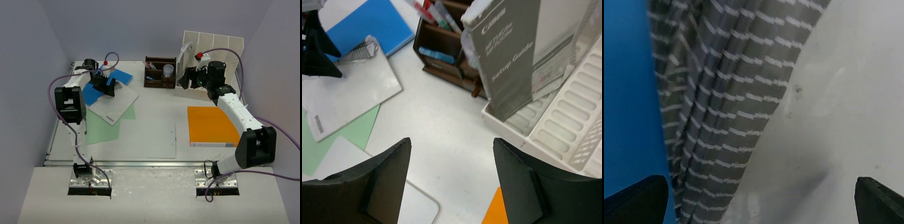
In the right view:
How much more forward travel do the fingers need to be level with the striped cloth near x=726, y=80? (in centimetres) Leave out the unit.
1.6
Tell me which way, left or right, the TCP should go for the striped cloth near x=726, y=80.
left
